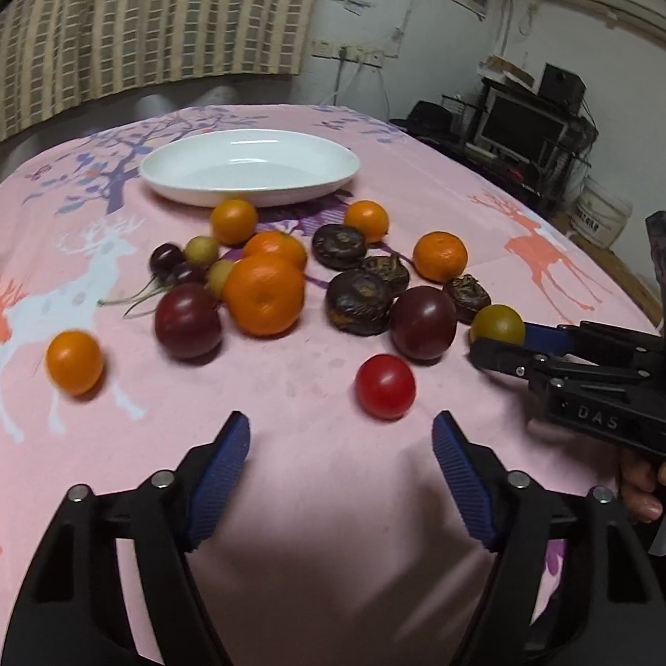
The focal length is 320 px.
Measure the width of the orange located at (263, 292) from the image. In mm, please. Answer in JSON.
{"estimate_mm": 43}
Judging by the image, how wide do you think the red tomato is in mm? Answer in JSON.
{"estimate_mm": 29}
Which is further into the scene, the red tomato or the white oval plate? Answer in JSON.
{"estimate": "white oval plate"}
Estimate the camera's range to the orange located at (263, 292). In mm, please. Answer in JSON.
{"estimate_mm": 156}
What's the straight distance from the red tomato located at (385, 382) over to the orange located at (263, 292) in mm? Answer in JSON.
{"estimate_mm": 75}
